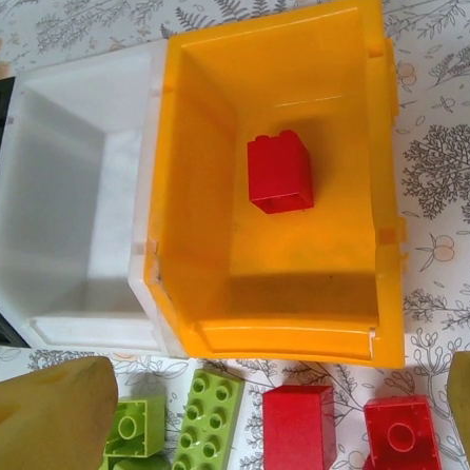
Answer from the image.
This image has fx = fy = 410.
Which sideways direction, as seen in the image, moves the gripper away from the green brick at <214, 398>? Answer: right
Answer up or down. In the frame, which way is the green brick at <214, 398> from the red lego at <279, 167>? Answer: down
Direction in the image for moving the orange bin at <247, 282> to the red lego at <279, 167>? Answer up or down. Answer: up
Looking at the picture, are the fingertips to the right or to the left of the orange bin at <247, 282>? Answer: right
